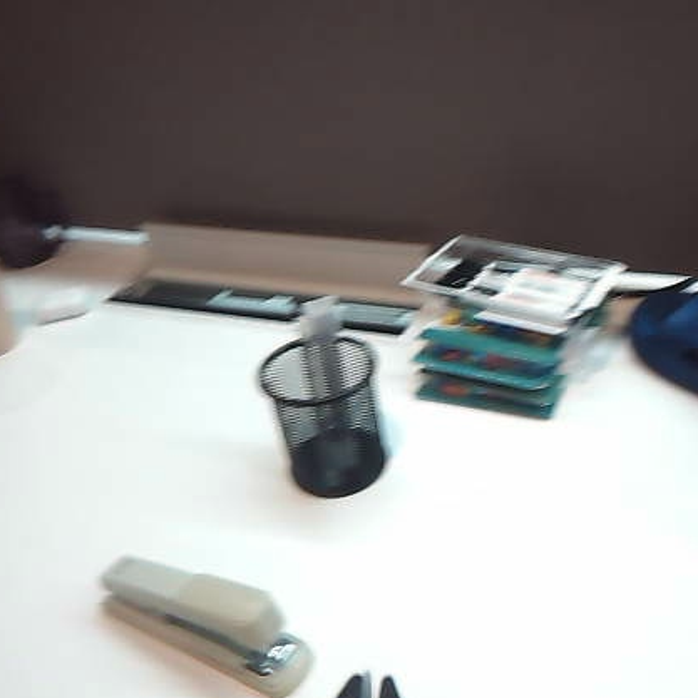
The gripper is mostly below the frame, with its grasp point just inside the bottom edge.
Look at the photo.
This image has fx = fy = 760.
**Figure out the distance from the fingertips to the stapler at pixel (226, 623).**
38.4 cm.

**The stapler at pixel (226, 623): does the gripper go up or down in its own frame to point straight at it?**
Down.

